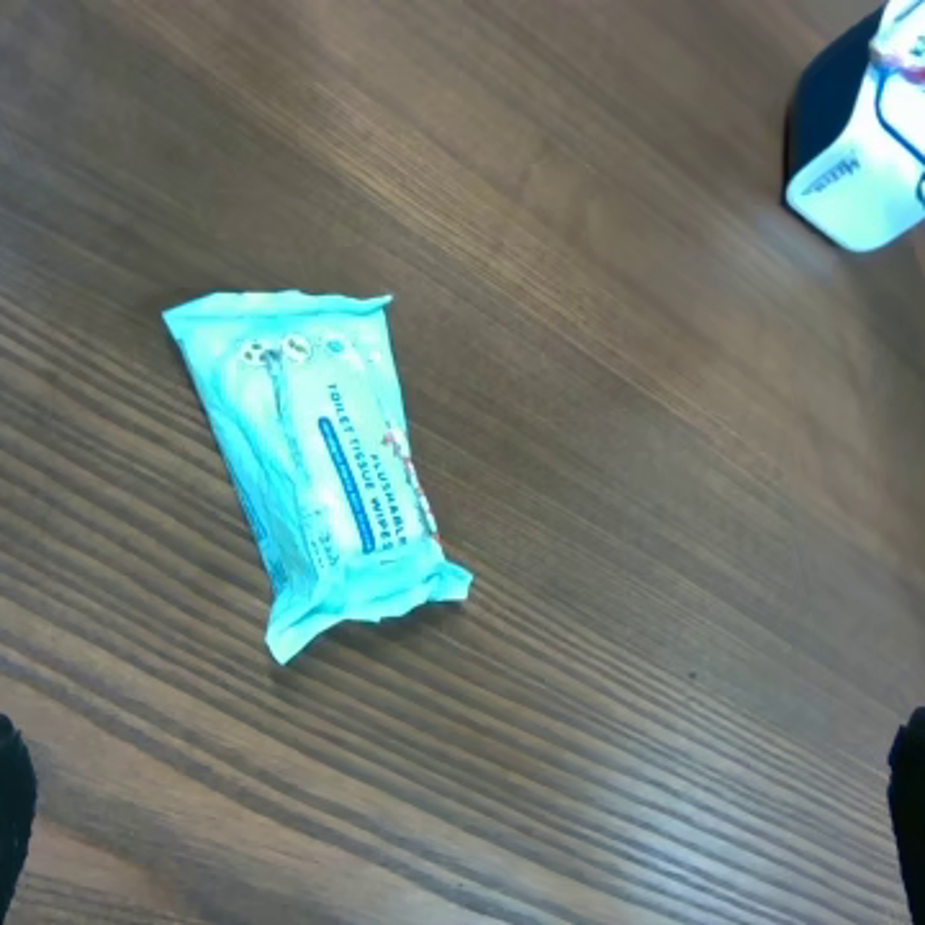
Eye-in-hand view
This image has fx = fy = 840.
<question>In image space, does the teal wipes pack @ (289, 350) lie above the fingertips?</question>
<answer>Yes.</answer>
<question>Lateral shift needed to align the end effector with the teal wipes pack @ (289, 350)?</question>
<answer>Roughly 6 centimetres left for the teal wipes pack @ (289, 350).</answer>
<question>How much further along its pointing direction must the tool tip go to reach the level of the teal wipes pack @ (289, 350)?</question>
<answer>About 20 centimetres.</answer>
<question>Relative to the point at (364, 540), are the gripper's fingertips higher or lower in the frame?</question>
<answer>In the frame, the gripper's fingertips appear lower than the point at (364, 540).</answer>
